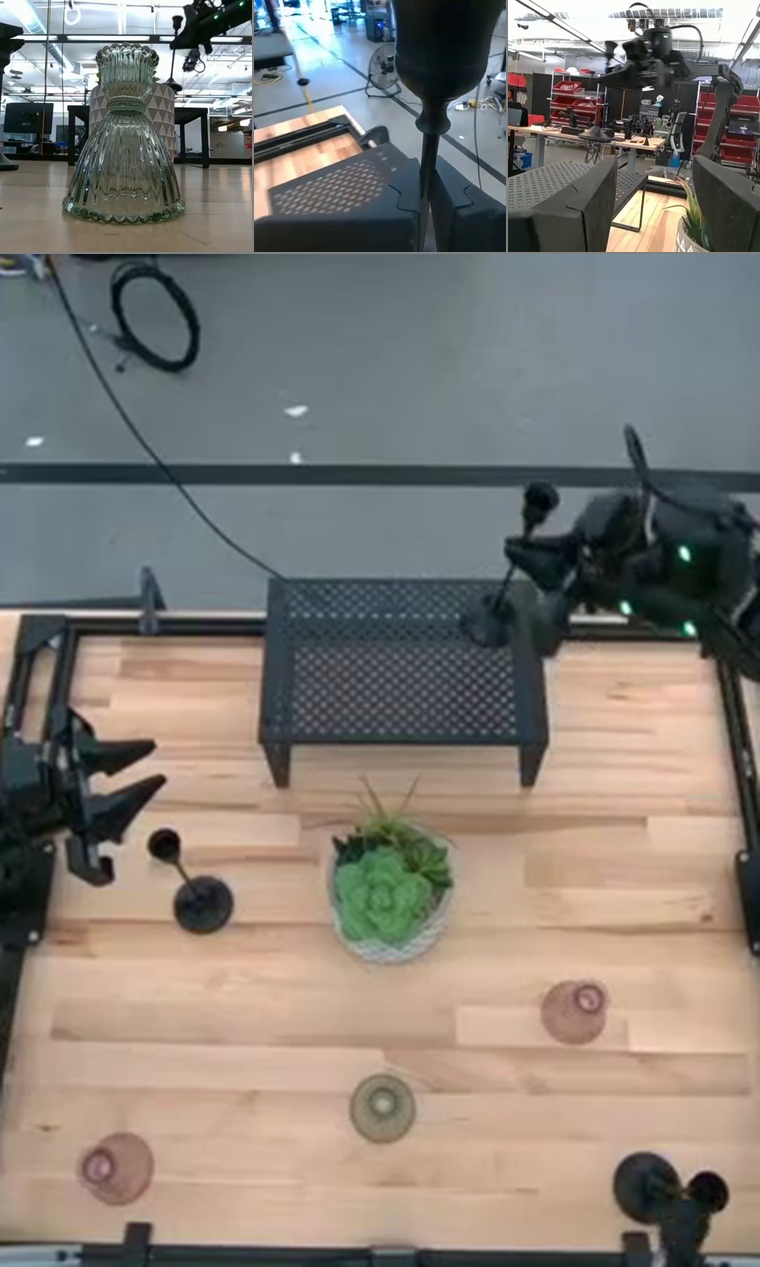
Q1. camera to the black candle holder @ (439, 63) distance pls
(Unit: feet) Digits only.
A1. 0.2

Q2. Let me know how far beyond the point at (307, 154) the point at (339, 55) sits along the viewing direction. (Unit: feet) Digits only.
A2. 11.6

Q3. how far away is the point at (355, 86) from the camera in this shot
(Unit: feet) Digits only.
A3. 10.0

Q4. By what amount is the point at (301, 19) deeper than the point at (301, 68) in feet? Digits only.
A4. 6.8

